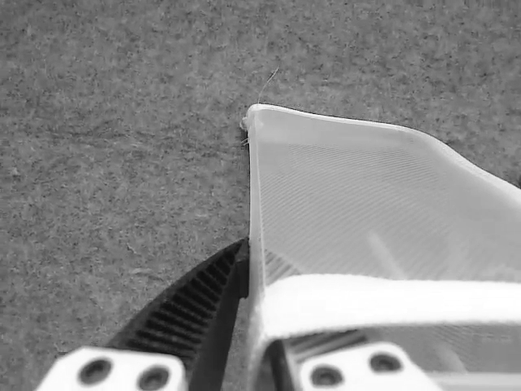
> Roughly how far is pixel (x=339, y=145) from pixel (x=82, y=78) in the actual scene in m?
~0.202 meters
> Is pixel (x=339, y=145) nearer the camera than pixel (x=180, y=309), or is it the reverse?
Pixel (x=180, y=309), it seems.
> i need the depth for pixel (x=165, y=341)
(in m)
I'd say 0.086 meters.
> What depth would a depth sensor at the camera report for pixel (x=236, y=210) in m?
It's roughly 0.269 meters from the lens.
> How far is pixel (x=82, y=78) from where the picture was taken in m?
Estimated at 0.283 meters.
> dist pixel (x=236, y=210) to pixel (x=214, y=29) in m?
Roughly 0.144 meters in a straight line.
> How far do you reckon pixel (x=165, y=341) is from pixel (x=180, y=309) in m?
Approximately 0.012 meters.
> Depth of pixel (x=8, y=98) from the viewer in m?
0.280 meters from the camera.
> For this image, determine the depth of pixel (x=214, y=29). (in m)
0.289 meters.
